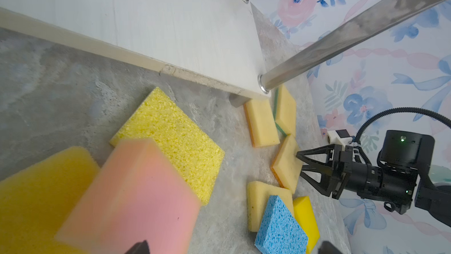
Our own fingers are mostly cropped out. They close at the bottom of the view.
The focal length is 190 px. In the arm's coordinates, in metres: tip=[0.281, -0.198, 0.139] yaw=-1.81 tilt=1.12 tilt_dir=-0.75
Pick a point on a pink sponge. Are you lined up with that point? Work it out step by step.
Pink sponge: at (132, 203)
Going straight down, the gripper lands at: (155, 248)
Error right in the picture ≈ -0.029 m
Error up in the picture ≈ 0.026 m
Picture right, in the arm's axes = (cos(yaw), sin(yaw)) = (cos(-1.81), sin(-1.81)) = (-0.237, -0.972)
Picture up, in the arm's axes = (-sin(yaw), cos(yaw)) = (0.972, -0.237)
Move = error right · picture right + error up · picture up = -0.029 · (-0.237, -0.972) + 0.026 · (0.972, -0.237) = (0.032, 0.022) m
Target = tip + move = (0.281, -0.198) + (0.032, 0.022) = (0.313, -0.176) m
Length of the move = √(0.032² + 0.022²) = 0.039 m
Lined up (within 0.02 m)? 0.039 ≥ 0.02, so no
